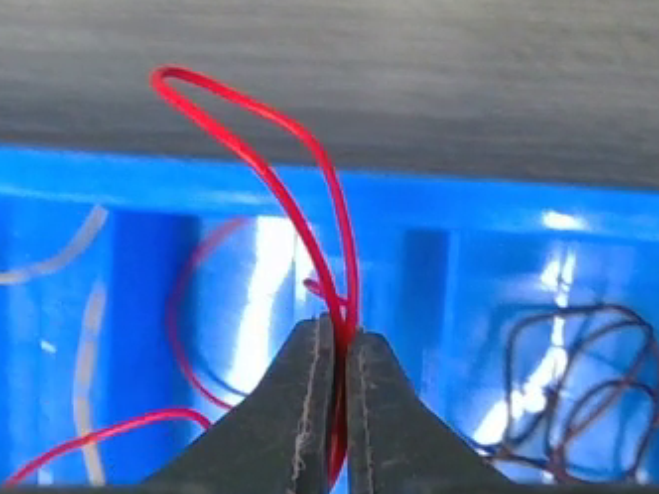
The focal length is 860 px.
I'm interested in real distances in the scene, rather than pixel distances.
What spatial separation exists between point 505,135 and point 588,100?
0.087 ft

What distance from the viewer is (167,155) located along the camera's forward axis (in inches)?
10.50

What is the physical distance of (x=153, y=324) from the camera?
25.8cm

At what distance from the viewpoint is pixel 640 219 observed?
171 millimetres

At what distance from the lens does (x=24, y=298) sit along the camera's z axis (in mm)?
274

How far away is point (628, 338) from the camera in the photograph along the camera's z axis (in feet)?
0.832

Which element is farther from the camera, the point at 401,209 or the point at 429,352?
the point at 429,352

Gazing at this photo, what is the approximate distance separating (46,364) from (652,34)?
0.211 meters

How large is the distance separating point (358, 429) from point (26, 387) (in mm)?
208

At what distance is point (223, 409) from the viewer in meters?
0.274

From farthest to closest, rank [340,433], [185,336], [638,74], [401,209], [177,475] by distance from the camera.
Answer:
1. [185,336]
2. [638,74]
3. [401,209]
4. [340,433]
5. [177,475]

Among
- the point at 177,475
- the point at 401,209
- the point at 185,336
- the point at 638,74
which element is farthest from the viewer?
the point at 185,336

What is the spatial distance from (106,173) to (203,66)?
0.091 meters

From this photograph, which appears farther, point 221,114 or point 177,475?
point 221,114

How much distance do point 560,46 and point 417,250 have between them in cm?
7.4

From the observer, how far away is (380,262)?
260 mm

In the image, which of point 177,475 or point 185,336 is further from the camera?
point 185,336

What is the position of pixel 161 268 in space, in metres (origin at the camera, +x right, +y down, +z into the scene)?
(-0.050, 0.007, 0.259)

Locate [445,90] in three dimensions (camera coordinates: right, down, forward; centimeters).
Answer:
(3.5, -4.7, 25.6)

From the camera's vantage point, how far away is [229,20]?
26.0 cm

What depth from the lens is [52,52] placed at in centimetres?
26.6

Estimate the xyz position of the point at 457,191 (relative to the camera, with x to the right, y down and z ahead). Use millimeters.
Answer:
(26, -11, 175)

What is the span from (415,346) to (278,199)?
0.114 m
